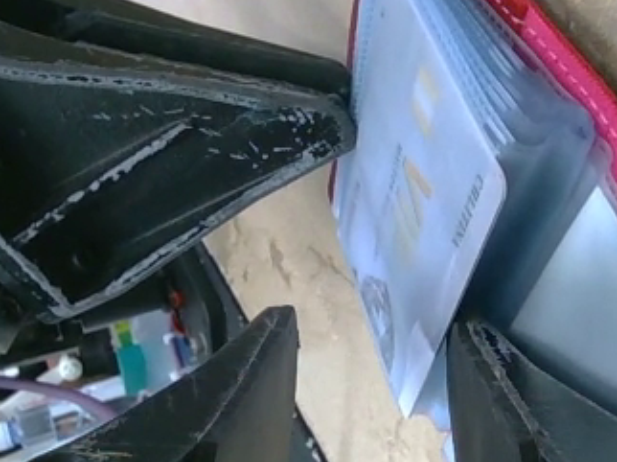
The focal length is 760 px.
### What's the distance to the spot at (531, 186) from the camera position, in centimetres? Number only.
11.6

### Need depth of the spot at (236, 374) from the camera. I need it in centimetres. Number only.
10.6

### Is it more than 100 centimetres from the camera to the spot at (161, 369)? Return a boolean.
false

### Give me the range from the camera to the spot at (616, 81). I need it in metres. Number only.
0.110

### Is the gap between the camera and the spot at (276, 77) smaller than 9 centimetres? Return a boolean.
false

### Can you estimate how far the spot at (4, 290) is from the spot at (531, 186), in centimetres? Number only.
12.6

